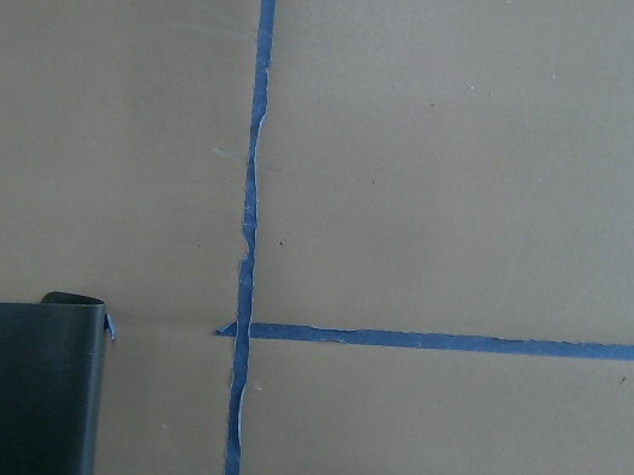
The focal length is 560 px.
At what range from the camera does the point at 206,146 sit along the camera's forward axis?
0.37 m

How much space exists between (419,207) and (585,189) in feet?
0.36

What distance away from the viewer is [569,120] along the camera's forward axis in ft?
1.23

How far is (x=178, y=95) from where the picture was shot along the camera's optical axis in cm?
37.5

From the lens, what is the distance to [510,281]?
369mm

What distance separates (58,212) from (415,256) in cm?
24.1

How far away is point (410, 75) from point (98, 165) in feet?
0.73

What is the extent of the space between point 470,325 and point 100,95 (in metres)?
0.29

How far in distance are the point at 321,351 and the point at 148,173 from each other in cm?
16.6

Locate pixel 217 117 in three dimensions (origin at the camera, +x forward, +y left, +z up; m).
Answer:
(0.374, 0.068, 0.082)

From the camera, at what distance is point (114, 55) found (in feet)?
1.23

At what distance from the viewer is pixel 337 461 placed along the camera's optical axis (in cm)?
36.1

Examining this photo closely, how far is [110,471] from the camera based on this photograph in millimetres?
358

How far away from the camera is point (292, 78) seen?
376 millimetres

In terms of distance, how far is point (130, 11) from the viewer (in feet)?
1.24

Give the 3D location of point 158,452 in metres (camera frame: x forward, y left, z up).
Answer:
(0.360, 0.102, -0.139)

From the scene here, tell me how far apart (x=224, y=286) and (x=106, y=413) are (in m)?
0.11

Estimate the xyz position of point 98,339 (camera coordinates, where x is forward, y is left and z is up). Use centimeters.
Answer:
(35.1, 13.9, -6.5)
